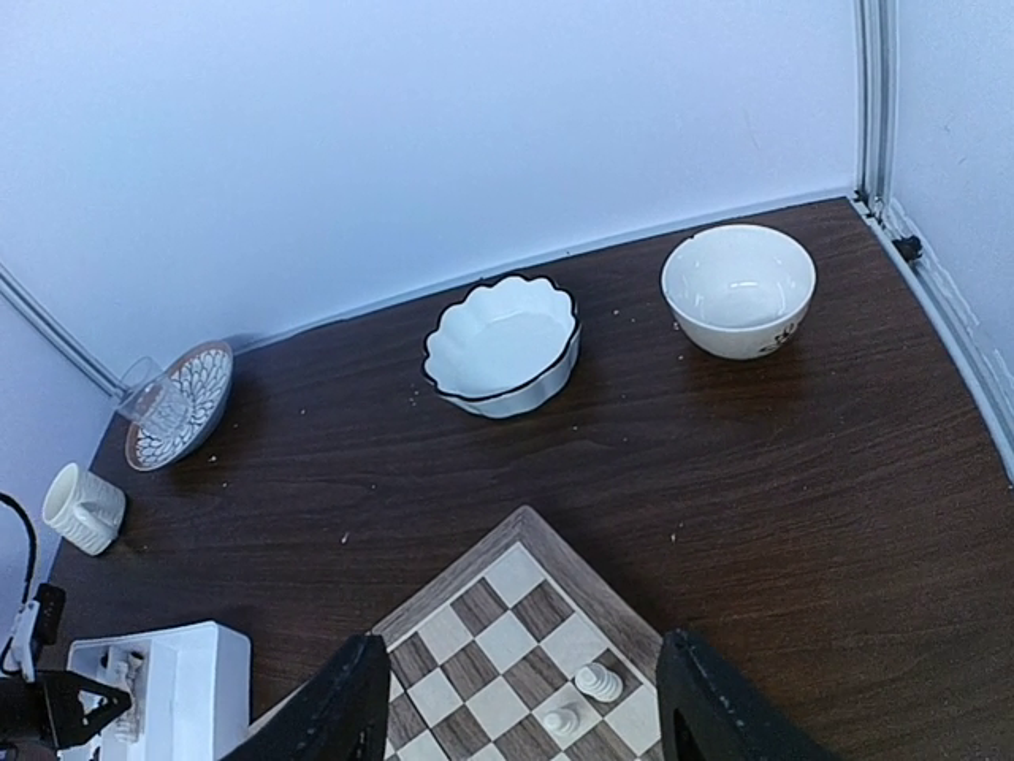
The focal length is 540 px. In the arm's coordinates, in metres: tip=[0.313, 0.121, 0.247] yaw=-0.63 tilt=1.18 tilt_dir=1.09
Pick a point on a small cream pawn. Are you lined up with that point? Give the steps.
Small cream pawn: at (593, 677)
Going straight down, the gripper lands at: (667, 728)
Offset right in the picture ≈ -0.032 m
Offset up in the picture ≈ 0.031 m
Picture right, in the arm's axes = (cos(yaw), sin(yaw)) = (cos(-0.63), sin(-0.63)) = (0.808, -0.589)
Picture up, in the arm's axes = (-sin(yaw), cos(yaw)) = (0.589, 0.808)
Move = offset right × picture right + offset up × picture up = -0.032 × (0.808, -0.589) + 0.031 × (0.589, 0.808) = (-0.008, 0.044) m
New position = tip + move = (0.313, 0.121) + (-0.008, 0.044) = (0.305, 0.165) m
Distance to move = √((-0.008)² + 0.044²) = 0.045 m
Lined up (within 0.02 m)? 0.045 ≥ 0.02, so no
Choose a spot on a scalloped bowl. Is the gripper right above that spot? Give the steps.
Scalloped bowl: at (501, 349)
Going straight down, the gripper lands at: (667, 728)
Offset right in the picture ≈ -0.097 m
Offset up in the picture ≈ 0.324 m
Picture right, in the arm's axes = (cos(yaw), sin(yaw)) = (cos(-0.63), sin(-0.63)) = (0.808, -0.589)
Picture up, in the arm's axes = (-sin(yaw), cos(yaw)) = (0.589, 0.808)
Move = offset right × picture right + offset up × picture up = -0.097 × (0.808, -0.589) + 0.324 × (0.589, 0.808) = (0.112, 0.319) m
New position = tip + move = (0.313, 0.121) + (0.112, 0.319) = (0.425, 0.440) m
Distance to move = √(0.112² + 0.319²) = 0.338 m
Lined up (within 0.02 m)? 0.338 ≥ 0.02, so no
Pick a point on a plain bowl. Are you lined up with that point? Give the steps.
Plain bowl: at (737, 281)
Going straight down, the gripper lands at: (667, 728)
Offset right in the picture ≈ 0.117 m
Offset up in the picture ≈ 0.312 m
Picture right, in the arm's axes = (cos(yaw), sin(yaw)) = (cos(-0.63), sin(-0.63)) = (0.808, -0.589)
Picture up, in the arm's axes = (-sin(yaw), cos(yaw)) = (0.589, 0.808)
Move = offset right × picture right + offset up × picture up = 0.117 × (0.808, -0.589) + 0.312 × (0.589, 0.808) = (0.278, 0.183) m
New position = tip + move = (0.313, 0.121) + (0.278, 0.183) = (0.591, 0.304) m
Distance to move = √(0.278² + 0.183²) = 0.333 m
Lined up (within 0.02 m)? 0.333 ≥ 0.02, so no
